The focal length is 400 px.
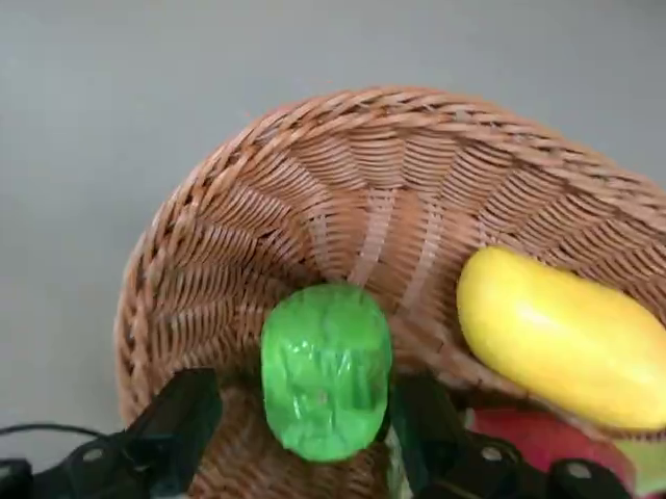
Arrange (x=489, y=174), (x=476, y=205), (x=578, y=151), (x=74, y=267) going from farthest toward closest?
(x=74, y=267), (x=476, y=205), (x=489, y=174), (x=578, y=151)

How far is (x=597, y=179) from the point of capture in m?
0.168

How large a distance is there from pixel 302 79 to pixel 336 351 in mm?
156

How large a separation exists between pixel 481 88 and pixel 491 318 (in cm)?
13.4

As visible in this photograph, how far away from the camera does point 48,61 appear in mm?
228

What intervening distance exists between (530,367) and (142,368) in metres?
0.174

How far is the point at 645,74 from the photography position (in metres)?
0.230

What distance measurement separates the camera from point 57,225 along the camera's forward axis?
0.773 ft

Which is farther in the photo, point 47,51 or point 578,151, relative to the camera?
point 47,51

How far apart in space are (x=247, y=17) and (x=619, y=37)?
0.698 feet

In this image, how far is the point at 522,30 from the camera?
0.228 metres

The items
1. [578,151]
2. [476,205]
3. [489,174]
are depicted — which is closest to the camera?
[578,151]

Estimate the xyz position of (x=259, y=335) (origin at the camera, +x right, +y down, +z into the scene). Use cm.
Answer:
(-4.4, 4.7, 23.4)

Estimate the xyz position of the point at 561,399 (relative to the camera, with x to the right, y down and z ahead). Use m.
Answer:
(0.104, 0.068, 0.184)

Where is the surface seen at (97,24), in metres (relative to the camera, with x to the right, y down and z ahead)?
(-0.136, -0.130, 0.226)

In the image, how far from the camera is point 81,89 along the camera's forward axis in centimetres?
22.9

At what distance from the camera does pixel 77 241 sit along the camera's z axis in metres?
0.237

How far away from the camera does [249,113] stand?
231mm

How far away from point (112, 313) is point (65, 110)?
12.1 centimetres

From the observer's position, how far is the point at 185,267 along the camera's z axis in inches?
7.47

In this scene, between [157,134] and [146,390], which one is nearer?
[146,390]

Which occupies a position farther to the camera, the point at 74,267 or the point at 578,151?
the point at 74,267

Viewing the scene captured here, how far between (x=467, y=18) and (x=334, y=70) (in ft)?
0.267
